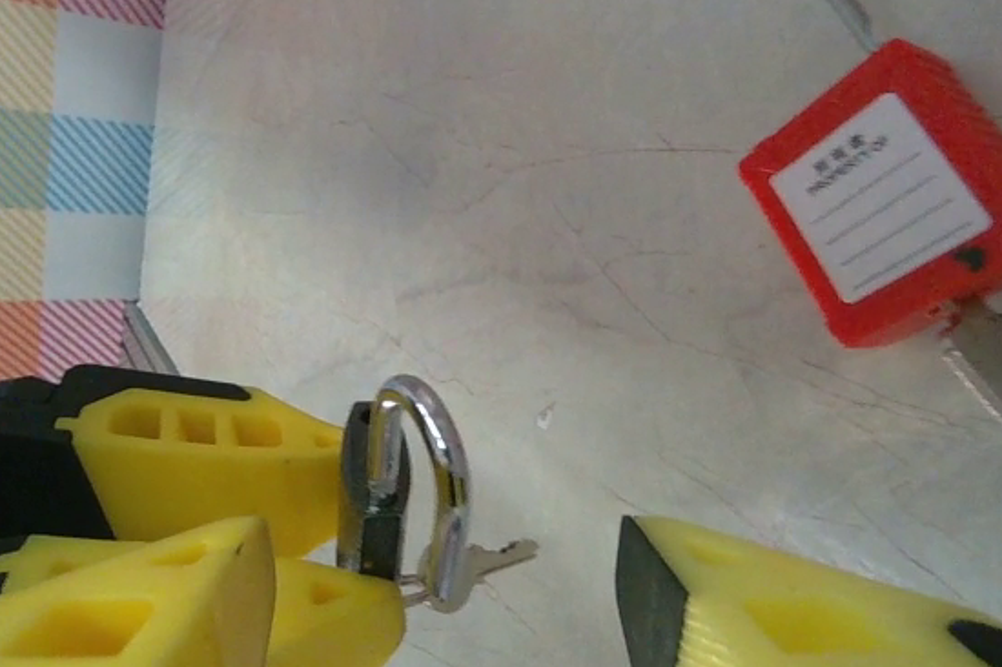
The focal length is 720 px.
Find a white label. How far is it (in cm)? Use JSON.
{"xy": [873, 197], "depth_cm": 13.1}
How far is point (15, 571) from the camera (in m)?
0.112
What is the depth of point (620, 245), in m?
0.205
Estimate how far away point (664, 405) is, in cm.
19.3
